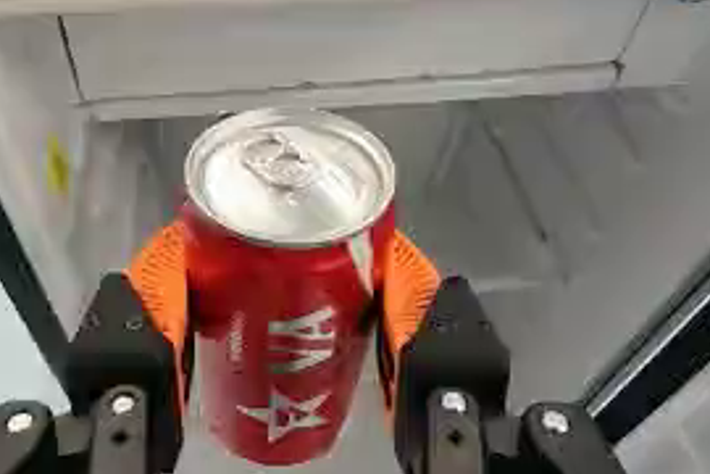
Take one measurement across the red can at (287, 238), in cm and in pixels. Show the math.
Physical size: about 12.4 cm
Edge pixels: (287, 111), (287, 462)
Size in pixels = 462 - 111 = 351 px
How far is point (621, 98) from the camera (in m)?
0.480
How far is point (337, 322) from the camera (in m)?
0.187
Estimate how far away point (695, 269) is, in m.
0.429
